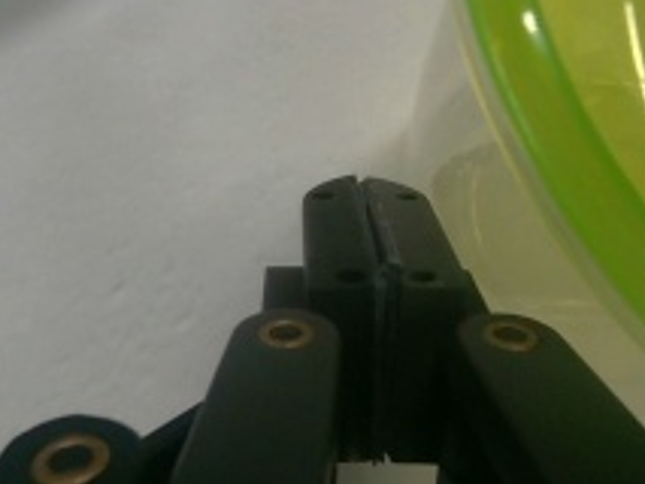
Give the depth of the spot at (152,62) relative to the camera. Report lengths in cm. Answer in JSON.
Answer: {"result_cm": 12.8}
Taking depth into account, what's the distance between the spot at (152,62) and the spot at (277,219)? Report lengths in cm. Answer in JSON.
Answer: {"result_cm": 4.0}
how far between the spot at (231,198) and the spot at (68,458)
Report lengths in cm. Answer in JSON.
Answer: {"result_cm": 6.7}
